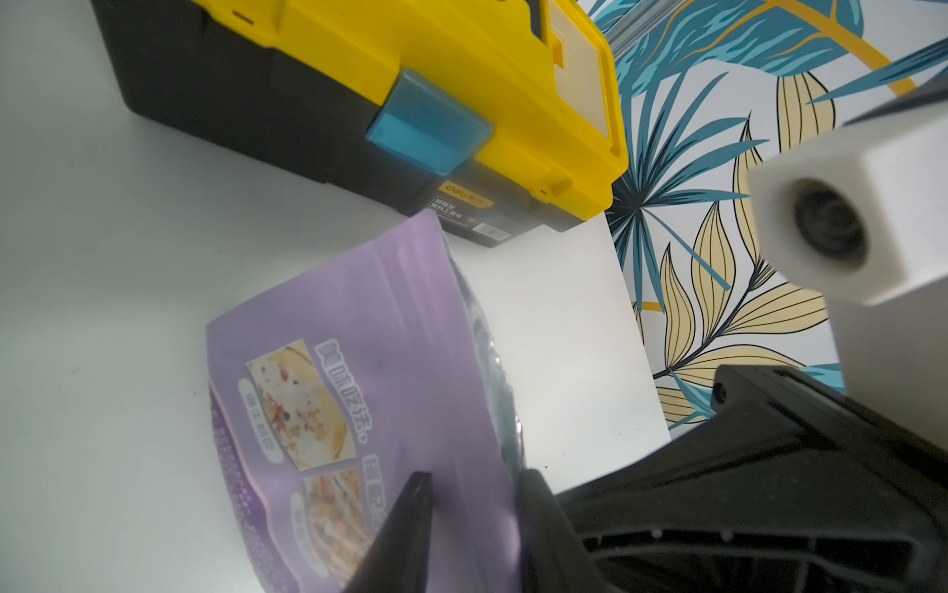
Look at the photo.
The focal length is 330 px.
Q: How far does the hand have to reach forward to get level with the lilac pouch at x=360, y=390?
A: That'd be 0.022 m.
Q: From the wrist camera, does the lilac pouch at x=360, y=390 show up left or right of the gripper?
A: The answer is left.
